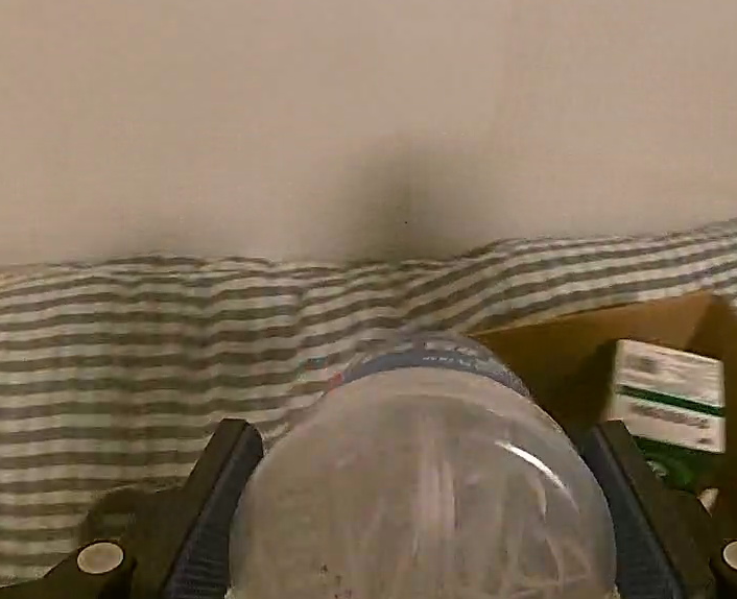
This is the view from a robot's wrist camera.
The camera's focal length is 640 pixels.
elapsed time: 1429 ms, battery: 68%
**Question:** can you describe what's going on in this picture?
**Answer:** a clear, rounded plastic object with a blue band sits between two dark gripper fingers, over a striped cloth. to the right there's an open cardboard box with a white and green package inside. a plain pale surface fills the top of the view.

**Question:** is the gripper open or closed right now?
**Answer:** open, around the clear plastic object

**Question:** For the log: distance between the green-and-white carton at (665,394) and the spot at (356,96)?
**Answer:** ~31.0 cm

**Question:** Is the spot at (675,64) set back farther from the camera than the striped sheet at (80,379)? (Y/N)
**Answer:** Y

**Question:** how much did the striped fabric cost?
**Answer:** i can't tell the price of the fabric from a photo.

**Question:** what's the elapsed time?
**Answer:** 1429 ms

**Question:** Farther one, the spot at (179,159) or the green-and-white carton at (665,394)?
**Answer:** the spot at (179,159)

**Question:** what depth is the spot at (356,96) at
**Answer:** ~47.7 cm

